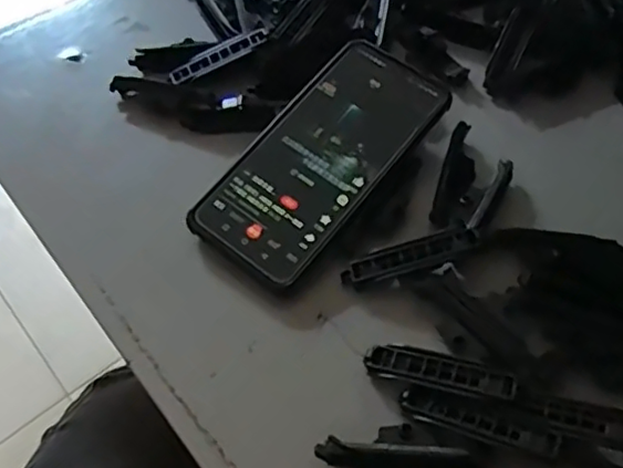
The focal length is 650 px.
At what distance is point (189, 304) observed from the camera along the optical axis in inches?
14.52

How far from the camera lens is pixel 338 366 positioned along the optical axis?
1.130ft

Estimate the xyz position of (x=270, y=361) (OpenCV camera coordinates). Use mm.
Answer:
(-22, 68, 349)

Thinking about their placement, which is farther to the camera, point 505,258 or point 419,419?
point 505,258

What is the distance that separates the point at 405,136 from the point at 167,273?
164mm

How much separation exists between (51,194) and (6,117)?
85 mm

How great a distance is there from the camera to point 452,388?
319mm

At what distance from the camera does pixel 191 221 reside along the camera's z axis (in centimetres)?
38.6

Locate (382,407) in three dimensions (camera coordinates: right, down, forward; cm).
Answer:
(3.6, 8.7, 32.8)

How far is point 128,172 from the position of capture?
423mm

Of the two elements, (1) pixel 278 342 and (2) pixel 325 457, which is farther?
(1) pixel 278 342

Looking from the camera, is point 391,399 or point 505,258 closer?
point 391,399

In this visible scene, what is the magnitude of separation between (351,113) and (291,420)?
0.189 m

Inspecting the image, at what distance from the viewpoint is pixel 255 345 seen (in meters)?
0.353

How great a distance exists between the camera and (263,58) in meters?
0.458

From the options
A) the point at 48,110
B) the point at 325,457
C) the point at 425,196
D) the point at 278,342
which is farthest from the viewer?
the point at 48,110

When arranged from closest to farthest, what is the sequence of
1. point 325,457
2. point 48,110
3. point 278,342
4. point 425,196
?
point 325,457 < point 278,342 < point 425,196 < point 48,110

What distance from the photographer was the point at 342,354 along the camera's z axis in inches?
13.72

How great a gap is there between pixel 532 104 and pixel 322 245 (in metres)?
0.192

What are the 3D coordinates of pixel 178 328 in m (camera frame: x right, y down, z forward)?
(-0.073, 0.052, 0.361)

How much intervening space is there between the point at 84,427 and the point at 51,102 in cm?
23.0

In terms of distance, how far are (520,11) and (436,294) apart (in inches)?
9.48

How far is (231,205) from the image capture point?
0.387 meters
